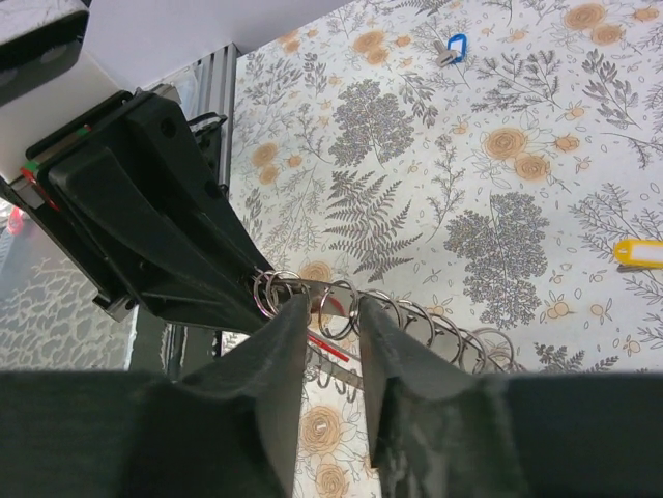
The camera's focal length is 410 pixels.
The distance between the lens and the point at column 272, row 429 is 8 cm.
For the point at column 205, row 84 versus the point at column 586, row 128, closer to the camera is the point at column 586, row 128.
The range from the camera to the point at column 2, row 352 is 58 cm.
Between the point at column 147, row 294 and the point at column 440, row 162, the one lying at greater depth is the point at column 440, row 162.
